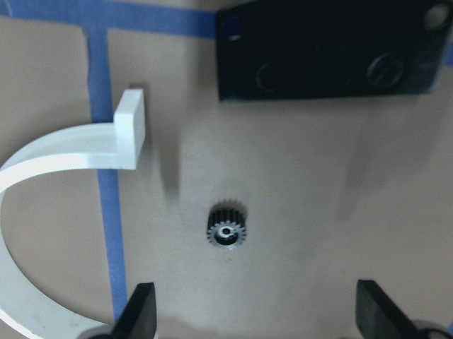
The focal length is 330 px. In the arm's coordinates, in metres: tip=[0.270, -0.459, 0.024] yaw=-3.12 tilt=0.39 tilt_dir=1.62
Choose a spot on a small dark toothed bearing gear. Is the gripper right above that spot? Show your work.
Small dark toothed bearing gear: at (227, 233)
Where the gripper would land: (249, 240)
Error right in the image ≈ -0.012 m
Error up in the image ≈ 0.013 m
Image right, in the arm's axes = (cos(yaw), sin(yaw)) = (cos(-3.12), sin(-3.12)) = (-1.000, -0.022)
Image up, in the arm's axes = (-sin(yaw), cos(yaw)) = (0.022, -1.000)
Move = error right × image right + error up × image up = -0.012 × (-1.000, -0.022) + 0.013 × (0.022, -1.000) = (0.012, -0.013) m
Goal = tip + move = (0.270, -0.459) + (0.012, -0.013) = (0.282, -0.472) m
Distance to move = √(0.012² + (-0.013)²) = 0.018 m
Lined up (within 0.02 m)? 0.018 < 0.02, so yes
